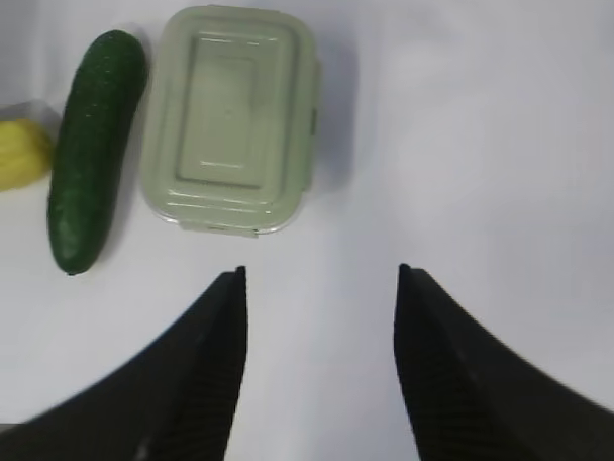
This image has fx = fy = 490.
(1) Which way does the cucumber at (94,148) travel if it's shoved inward, toward the photo's middle, right or left?
Solution: right
(2) Which side of the cucumber at (94,148) do I put my fingers on to slide it closer to the gripper, right or left, in the camera view?
Solution: left
